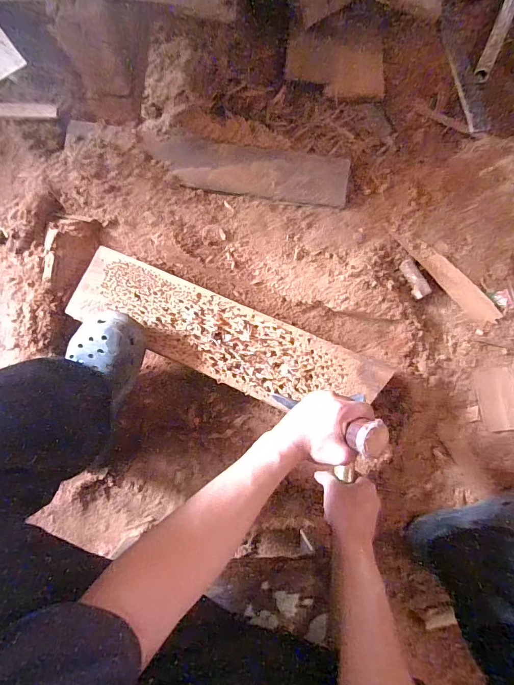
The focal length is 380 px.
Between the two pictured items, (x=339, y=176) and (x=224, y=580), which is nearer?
(x=224, y=580)

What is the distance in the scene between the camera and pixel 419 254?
0.682 meters

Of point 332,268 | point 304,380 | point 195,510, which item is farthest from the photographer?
point 332,268

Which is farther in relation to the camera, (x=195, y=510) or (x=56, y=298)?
(x=56, y=298)

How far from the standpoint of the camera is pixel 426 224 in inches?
27.52

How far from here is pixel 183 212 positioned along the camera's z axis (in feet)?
2.090

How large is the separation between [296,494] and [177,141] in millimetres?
628

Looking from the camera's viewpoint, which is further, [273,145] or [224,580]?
[273,145]

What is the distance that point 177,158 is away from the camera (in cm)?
64.6

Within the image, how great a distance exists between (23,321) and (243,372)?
37.1 centimetres

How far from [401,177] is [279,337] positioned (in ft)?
1.290

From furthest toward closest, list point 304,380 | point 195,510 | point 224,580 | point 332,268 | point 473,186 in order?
point 473,186, point 332,268, point 304,380, point 224,580, point 195,510

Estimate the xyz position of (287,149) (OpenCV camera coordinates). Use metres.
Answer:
(0.054, -0.337, 0.665)

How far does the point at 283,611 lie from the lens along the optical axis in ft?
1.551

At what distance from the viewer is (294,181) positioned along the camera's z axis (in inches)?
25.89

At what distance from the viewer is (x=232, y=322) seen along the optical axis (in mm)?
592

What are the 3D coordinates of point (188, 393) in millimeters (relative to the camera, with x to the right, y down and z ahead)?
(-113, 85, 633)

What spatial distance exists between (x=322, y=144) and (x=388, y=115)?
0.515ft

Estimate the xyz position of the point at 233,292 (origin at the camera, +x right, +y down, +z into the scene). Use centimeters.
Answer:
(-4.2, -8.7, 66.7)

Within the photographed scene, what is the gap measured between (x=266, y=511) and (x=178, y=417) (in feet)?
0.701

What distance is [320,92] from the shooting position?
714mm

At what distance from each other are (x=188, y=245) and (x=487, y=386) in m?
0.568

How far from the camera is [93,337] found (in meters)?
0.530
